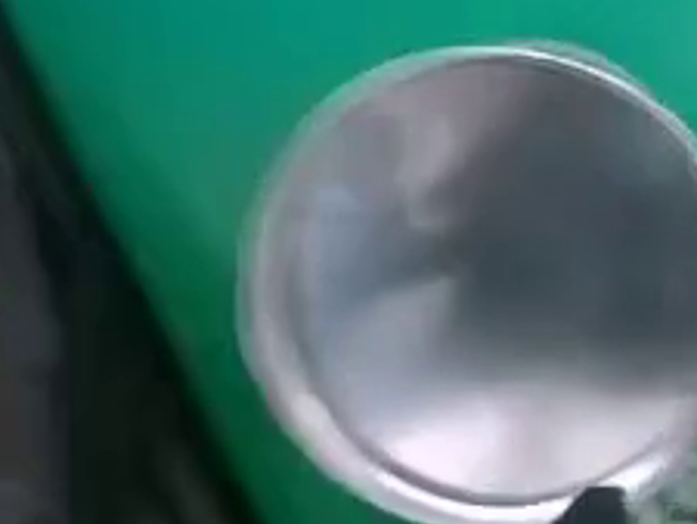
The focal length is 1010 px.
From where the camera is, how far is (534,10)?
0.233 metres

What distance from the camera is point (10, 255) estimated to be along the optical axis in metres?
0.248

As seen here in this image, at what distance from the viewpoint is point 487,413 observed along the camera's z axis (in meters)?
0.159

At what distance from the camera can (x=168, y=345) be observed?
273 millimetres

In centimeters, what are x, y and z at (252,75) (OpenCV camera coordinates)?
(-2.1, -4.3, 25.0)

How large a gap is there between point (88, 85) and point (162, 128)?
19 millimetres

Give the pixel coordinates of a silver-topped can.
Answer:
(500, 280)

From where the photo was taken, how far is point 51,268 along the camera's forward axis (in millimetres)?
247

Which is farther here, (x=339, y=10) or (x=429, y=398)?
(x=339, y=10)

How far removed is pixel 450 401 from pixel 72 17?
0.476 feet

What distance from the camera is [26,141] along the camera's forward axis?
0.252m

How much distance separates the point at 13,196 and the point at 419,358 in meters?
0.125

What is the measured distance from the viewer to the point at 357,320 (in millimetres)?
164

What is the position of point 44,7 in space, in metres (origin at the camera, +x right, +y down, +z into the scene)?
(-0.067, -0.057, 0.256)

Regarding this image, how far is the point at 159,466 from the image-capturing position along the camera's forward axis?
0.876 feet

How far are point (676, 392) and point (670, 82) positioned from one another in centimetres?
10.6
